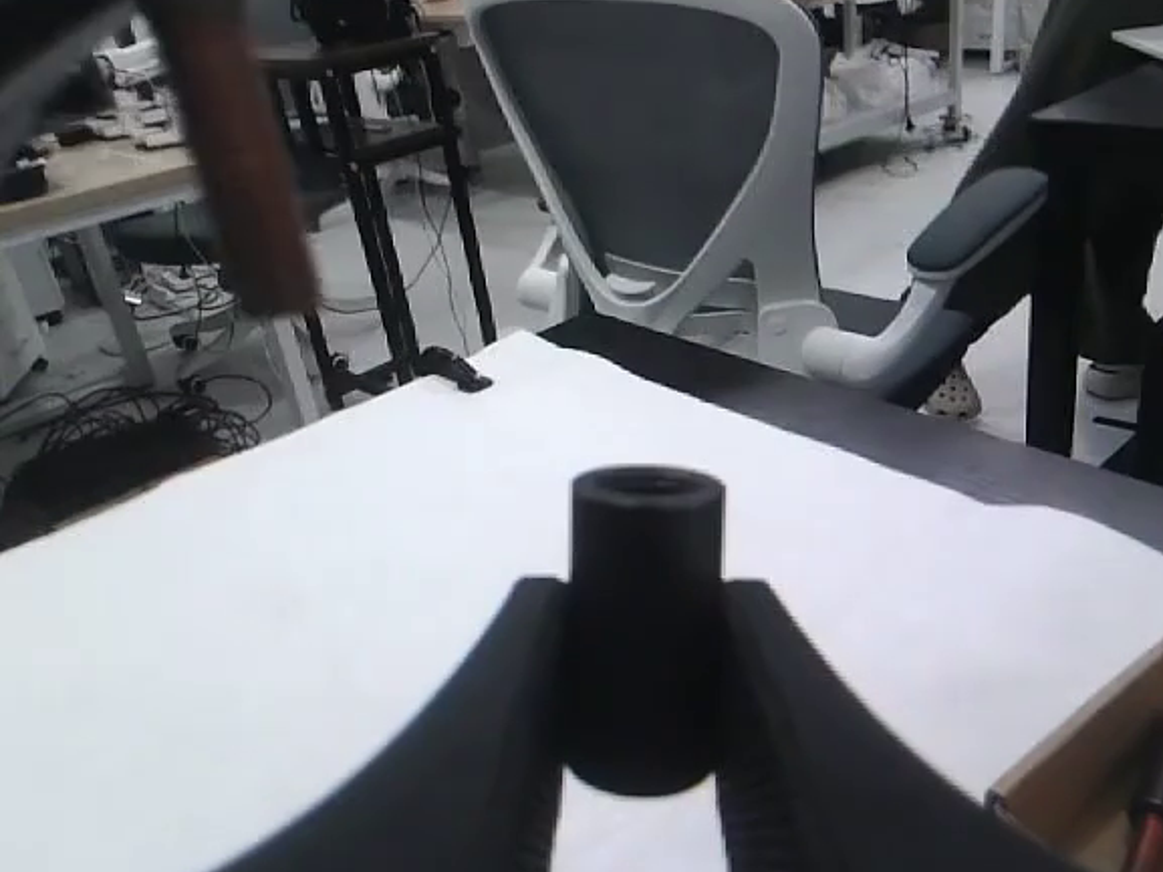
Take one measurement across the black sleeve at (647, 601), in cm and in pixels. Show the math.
Actual size ≈ 3.6 cm
Opposite edges: (637, 796), (655, 466)
Size in pixels = √((655 - 637)² + (796 - 466)²) = 330 px
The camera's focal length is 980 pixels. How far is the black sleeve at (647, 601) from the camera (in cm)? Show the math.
Distance = focal length · actual size / size in pixels = 980 · 3.6 / 330 = 10.7 cm
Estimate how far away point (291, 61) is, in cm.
185.2
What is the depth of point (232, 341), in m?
2.67
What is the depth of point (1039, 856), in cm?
6.7
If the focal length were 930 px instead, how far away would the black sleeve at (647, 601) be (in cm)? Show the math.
Distance = focal length · actual size / size in pixels = 930 · 3.6 / 330 = 10.1 cm
